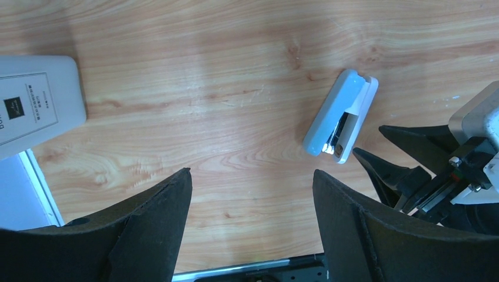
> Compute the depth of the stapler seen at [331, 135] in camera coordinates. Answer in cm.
Close to 29.5 centimeters.
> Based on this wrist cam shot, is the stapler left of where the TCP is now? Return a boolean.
false
